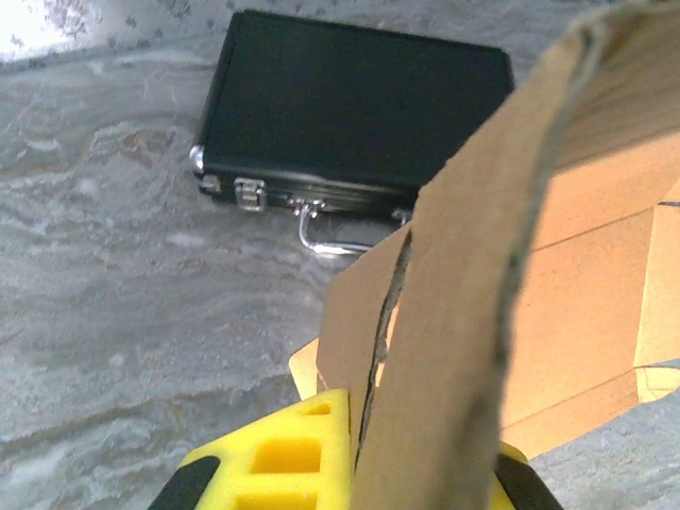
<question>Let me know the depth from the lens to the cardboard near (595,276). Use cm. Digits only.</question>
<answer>23.9</answer>
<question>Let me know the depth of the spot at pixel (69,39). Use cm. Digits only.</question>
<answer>45.8</answer>
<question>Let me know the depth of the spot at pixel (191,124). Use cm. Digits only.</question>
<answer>43.3</answer>
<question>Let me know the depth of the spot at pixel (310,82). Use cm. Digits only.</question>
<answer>38.9</answer>
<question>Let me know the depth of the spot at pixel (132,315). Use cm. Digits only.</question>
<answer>34.0</answer>
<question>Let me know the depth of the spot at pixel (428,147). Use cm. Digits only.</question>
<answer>37.1</answer>
